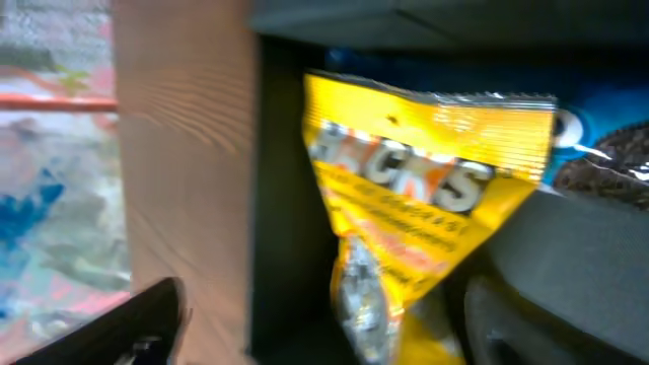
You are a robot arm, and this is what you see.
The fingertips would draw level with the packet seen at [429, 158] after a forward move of 4.2 centimetres.
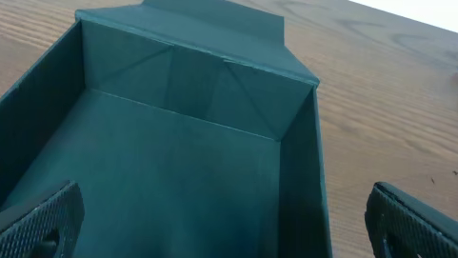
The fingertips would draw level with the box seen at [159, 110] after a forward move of 18.5 centimetres.
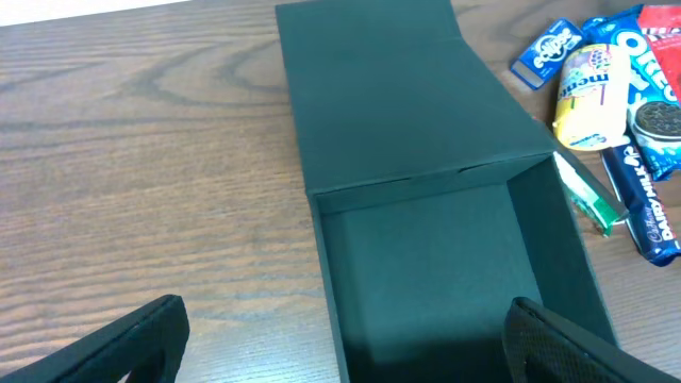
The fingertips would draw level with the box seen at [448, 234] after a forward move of 21.2 centimetres.
